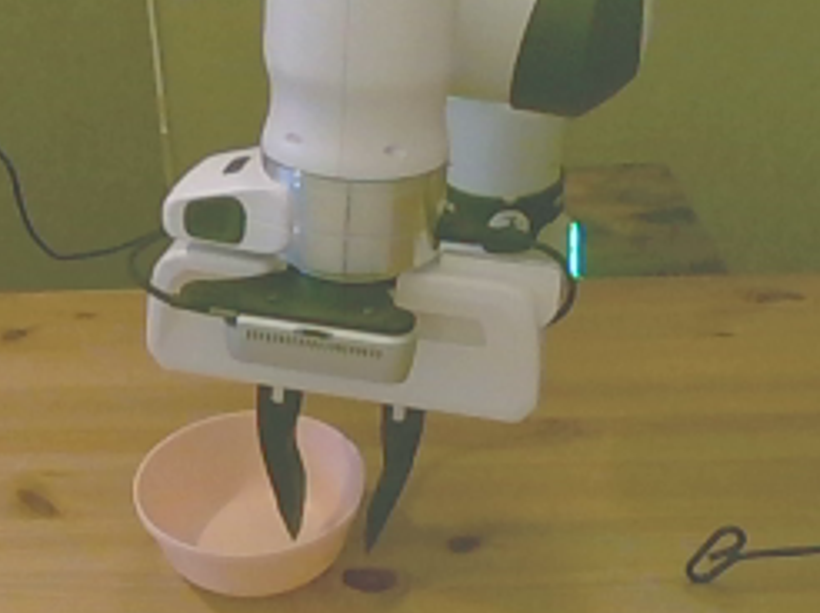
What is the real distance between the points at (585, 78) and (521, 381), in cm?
14.4
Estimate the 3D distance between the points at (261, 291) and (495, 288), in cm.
11.4
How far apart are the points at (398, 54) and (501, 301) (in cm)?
12.7
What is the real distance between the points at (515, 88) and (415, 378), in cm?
14.7
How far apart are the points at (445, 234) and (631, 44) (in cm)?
12.4
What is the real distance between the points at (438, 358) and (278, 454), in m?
0.109
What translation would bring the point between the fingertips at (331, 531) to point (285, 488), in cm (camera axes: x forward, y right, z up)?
-1.9, -2.5, 2.5
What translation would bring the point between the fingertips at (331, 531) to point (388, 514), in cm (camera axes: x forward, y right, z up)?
-2.7, 2.9, 1.2
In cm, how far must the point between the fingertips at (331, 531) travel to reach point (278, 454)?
5.9
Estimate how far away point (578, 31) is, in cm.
60.2
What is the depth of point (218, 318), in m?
0.653
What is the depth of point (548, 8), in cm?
60.4
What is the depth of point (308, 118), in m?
0.571
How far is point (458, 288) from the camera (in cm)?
61.3
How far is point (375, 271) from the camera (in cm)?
59.7
